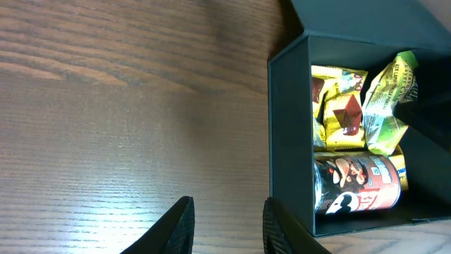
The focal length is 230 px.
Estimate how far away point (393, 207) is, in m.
0.27
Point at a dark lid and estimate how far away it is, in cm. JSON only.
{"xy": [387, 22], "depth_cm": 24.8}
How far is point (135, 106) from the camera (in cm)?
24.1
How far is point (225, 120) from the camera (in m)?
0.27
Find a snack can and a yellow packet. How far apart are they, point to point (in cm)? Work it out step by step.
Snack can: at (357, 183), depth ≈ 21.9 cm
Yellow packet: at (345, 137), depth ≈ 25.7 cm
Gap in the image plane ≈ 4.3 cm
Depth gap = 25.7 - 21.9 = 3.8 cm
Distance = sqrt(gap in the image plane^2 + depth gap^2) = sqrt(4.3^2 + 3.8^2) = 5.7 cm
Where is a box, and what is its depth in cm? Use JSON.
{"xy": [359, 31], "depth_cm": 22.4}
